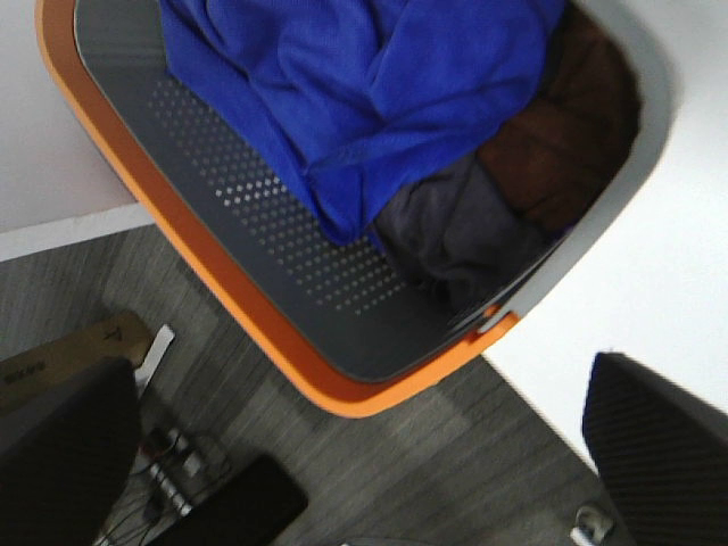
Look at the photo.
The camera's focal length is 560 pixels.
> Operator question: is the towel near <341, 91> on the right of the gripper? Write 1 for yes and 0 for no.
0
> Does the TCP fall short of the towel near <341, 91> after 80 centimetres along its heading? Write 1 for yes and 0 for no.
0
